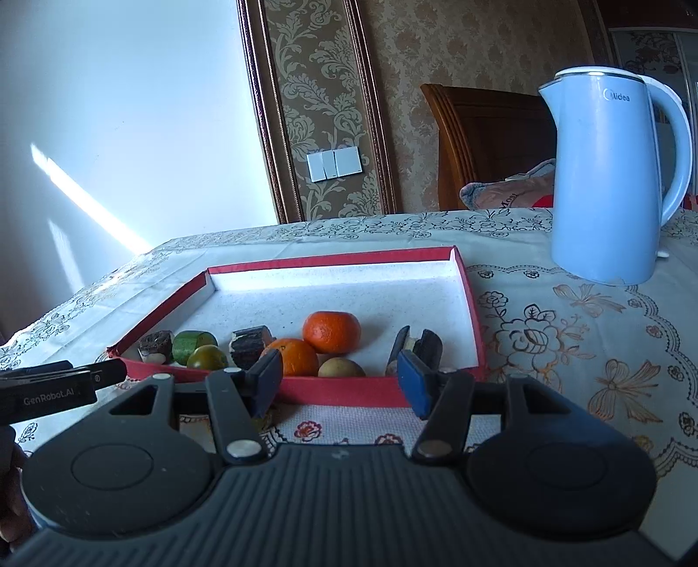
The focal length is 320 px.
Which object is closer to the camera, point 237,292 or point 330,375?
point 330,375

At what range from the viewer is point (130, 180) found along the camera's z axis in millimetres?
829

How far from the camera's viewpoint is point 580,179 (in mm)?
263

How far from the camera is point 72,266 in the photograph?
0.820 meters

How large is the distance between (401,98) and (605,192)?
1.005 m

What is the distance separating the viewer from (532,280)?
0.302 meters

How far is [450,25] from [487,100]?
38.2 cm

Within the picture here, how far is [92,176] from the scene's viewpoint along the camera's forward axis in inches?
30.50

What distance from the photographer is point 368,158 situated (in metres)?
1.034

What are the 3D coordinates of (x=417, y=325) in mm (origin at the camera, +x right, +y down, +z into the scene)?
(67, 42, 274)

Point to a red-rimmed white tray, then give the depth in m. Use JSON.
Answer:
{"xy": [473, 314], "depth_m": 0.222}

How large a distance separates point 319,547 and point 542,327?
261 mm

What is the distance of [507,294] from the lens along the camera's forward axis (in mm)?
292

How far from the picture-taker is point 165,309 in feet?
1.114

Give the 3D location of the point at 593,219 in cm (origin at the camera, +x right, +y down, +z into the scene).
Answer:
(26.6, -6.0, 26.0)

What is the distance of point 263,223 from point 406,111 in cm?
67.1

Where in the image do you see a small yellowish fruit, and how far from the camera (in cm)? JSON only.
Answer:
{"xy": [340, 369], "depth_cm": 20.3}

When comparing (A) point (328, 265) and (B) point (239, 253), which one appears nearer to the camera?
(A) point (328, 265)

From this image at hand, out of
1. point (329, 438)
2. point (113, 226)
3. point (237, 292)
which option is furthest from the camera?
point (113, 226)

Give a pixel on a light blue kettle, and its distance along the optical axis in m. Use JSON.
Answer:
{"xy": [611, 179], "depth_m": 0.231}
